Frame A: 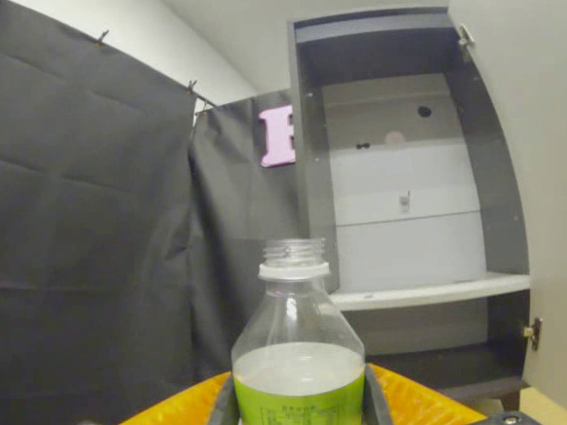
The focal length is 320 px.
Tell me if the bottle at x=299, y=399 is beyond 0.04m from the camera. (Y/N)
Y.
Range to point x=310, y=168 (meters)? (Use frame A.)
Around 0.533m.
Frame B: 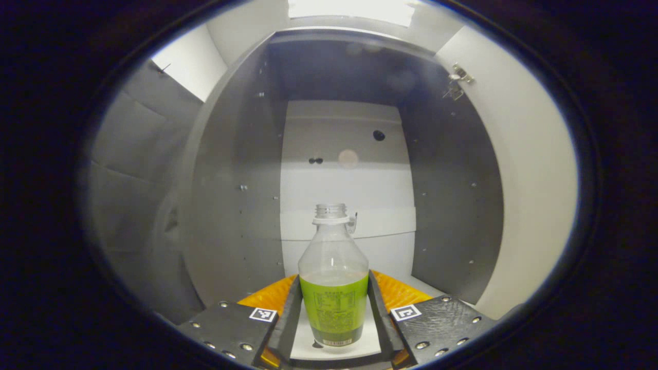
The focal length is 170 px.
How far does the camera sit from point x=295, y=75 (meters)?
Around 0.309m.
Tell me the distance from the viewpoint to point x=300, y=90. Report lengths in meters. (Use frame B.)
Around 0.390m.
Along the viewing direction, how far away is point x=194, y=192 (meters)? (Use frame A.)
Around 1.317m.
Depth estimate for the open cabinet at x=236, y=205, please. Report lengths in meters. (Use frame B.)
Around 0.163m.
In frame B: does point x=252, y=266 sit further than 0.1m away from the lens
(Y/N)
Y.
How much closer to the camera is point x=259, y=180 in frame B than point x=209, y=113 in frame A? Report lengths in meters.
1.250m.
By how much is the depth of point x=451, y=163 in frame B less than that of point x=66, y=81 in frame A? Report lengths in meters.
0.560m.
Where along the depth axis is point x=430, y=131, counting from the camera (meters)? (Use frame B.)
Around 0.326m.
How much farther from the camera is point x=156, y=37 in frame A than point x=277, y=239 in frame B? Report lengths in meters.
1.377m.
